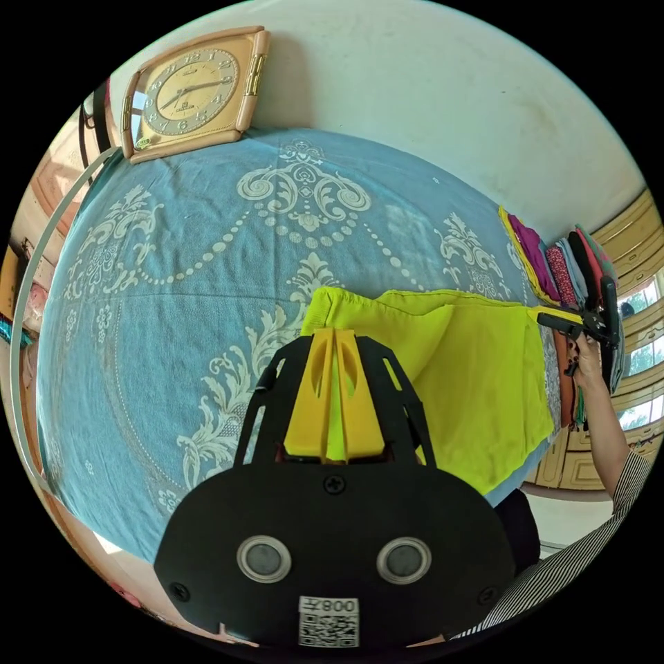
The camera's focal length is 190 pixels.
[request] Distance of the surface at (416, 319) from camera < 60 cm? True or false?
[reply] true
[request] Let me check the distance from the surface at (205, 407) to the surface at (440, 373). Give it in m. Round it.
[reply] It's about 0.52 m.
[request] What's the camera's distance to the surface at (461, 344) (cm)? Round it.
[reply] It's about 47 cm away.
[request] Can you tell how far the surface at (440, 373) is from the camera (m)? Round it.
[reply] Maybe 0.43 m.
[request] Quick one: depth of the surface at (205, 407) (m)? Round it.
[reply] Roughly 0.30 m from the viewpoint.
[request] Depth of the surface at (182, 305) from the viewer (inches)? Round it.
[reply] The depth is 13 in.
